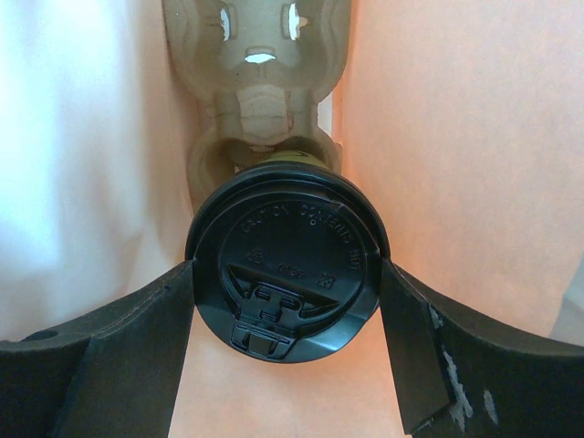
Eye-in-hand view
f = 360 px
1. Where along the depth axis is the spot at pixel (x=238, y=328), counting from the camera?
14.6 cm.
2. the depth at the spot at pixel (x=328, y=271)?
I'd say 13.8 cm.
3. What's the 3D distance the spot at pixel (x=332, y=343) to the spot at pixel (x=492, y=348)?
Close to 9.1 cm.
4. Checking: how far is the spot at pixel (x=431, y=424) from my camera right now?
It's 9.3 cm away.
5. Can you tell how far the spot at pixel (x=475, y=336) is from the camera?
Looks like 7.3 cm.
6. Is the spot at pixel (x=492, y=348) farther from the camera than the spot at pixel (x=357, y=258)? Write 1 for yes and 0 for no.
0
